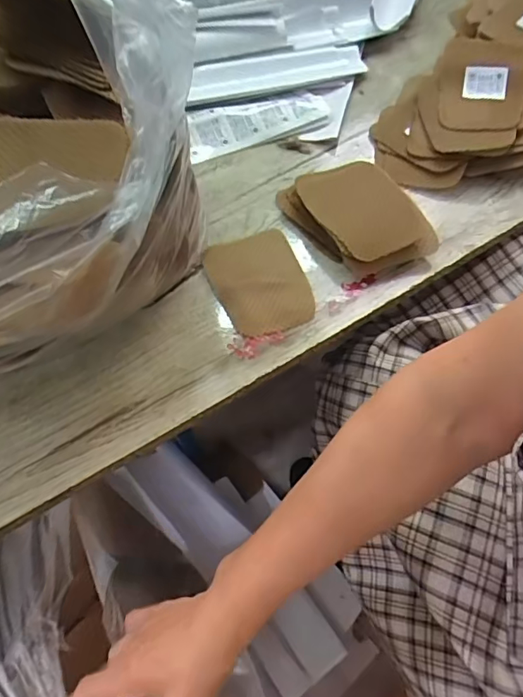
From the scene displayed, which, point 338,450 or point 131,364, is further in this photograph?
point 131,364

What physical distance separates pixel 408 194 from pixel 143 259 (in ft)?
1.060

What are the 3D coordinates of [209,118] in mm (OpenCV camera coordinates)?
(-65, -288, 623)

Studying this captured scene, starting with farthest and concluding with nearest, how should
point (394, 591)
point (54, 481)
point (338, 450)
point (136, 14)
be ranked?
point (394, 591) > point (54, 481) > point (338, 450) > point (136, 14)

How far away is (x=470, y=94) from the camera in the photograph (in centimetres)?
59.0

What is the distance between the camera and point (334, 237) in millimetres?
501

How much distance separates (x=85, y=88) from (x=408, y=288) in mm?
336

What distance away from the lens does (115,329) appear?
469 millimetres

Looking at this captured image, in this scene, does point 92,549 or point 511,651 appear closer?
point 511,651

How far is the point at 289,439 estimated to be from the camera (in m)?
0.963

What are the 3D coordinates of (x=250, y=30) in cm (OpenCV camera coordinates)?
(-1.5, -43.6, 67.9)

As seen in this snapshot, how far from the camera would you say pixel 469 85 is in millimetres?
588

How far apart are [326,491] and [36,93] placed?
1.184 feet

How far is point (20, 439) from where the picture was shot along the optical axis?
421 mm

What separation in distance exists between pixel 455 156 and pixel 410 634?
0.499 metres

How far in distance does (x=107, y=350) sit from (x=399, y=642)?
39.8cm

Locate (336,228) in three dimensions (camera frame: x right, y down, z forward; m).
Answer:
(0.074, -0.119, 0.495)

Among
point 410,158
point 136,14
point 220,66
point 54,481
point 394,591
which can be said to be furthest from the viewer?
point 220,66

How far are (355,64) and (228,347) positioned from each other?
461 millimetres

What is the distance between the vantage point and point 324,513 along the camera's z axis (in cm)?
34.2

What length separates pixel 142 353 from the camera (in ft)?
1.538

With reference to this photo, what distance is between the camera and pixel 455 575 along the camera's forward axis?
402mm
